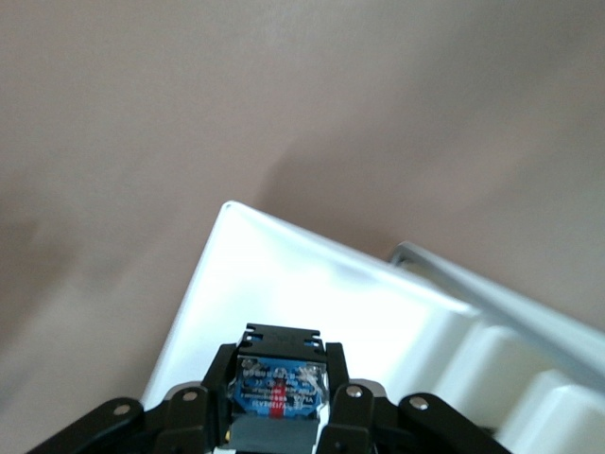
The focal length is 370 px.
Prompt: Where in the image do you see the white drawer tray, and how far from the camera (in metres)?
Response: (x=322, y=292), 0.344 m

